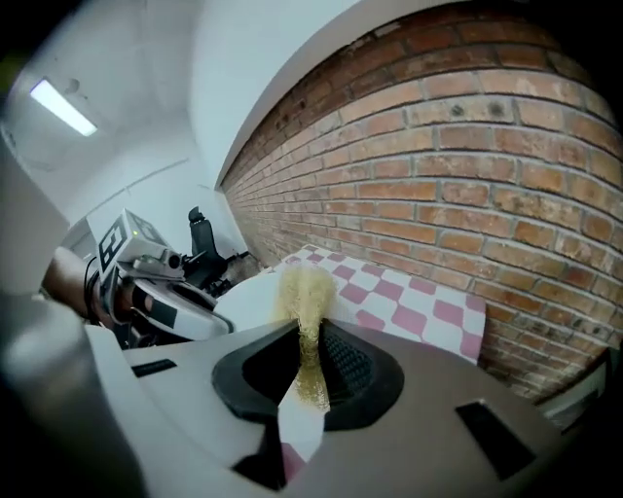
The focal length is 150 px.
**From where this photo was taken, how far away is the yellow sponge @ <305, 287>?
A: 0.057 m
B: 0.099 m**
B

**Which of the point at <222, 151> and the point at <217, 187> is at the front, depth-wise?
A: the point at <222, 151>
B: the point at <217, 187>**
A

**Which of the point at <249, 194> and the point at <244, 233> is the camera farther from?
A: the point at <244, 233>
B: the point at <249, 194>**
A

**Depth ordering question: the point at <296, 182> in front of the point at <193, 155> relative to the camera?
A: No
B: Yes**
B

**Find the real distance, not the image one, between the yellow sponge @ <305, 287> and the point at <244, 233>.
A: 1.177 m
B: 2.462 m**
B

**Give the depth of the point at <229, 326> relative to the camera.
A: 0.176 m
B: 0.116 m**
B

